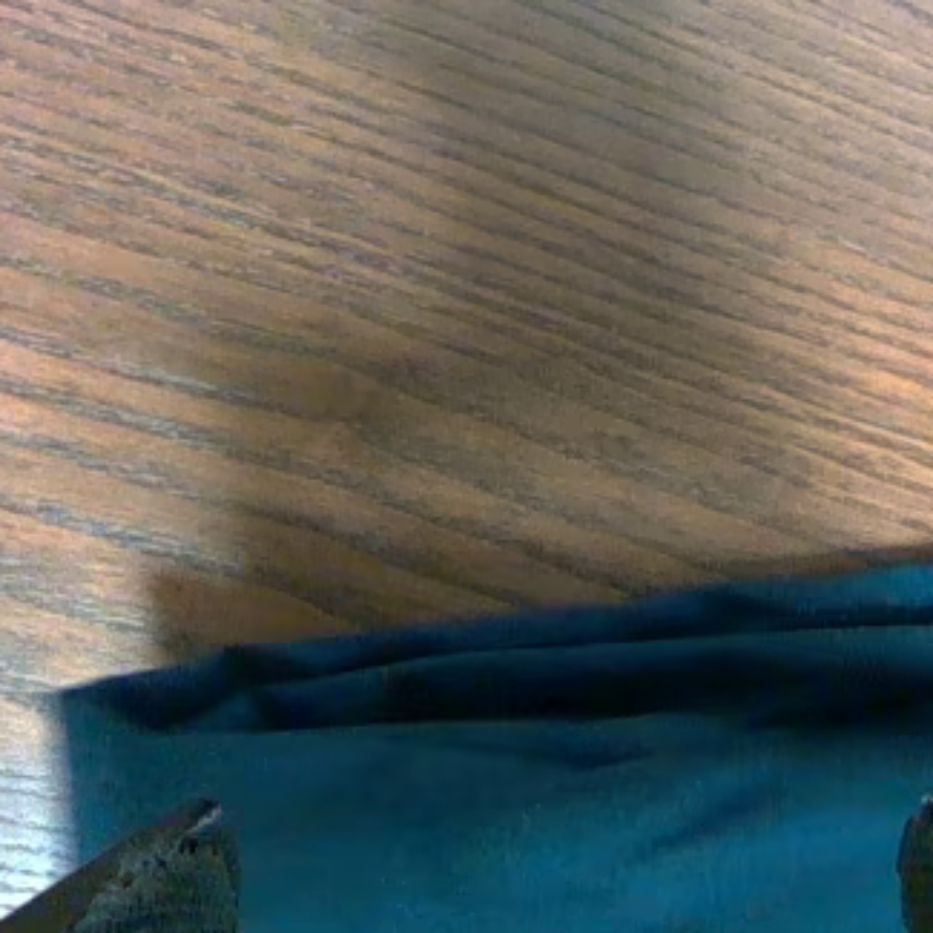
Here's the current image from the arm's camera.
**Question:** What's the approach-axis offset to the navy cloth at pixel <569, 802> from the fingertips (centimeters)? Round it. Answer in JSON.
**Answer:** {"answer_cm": 7}

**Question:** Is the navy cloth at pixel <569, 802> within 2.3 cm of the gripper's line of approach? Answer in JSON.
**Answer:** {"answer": false}

